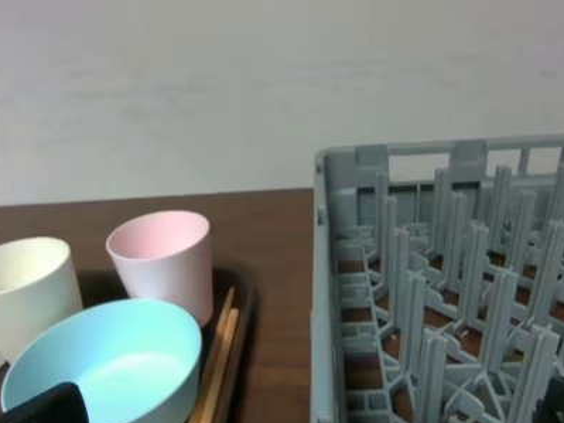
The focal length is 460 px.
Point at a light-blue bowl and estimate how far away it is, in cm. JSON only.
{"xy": [120, 348], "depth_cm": 33.5}
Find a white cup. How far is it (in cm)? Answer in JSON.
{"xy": [27, 294], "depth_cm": 30.0}
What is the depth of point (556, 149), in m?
0.472
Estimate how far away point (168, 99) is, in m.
0.574
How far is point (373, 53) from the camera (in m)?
0.540
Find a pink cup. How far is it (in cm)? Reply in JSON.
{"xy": [168, 283], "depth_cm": 33.2}
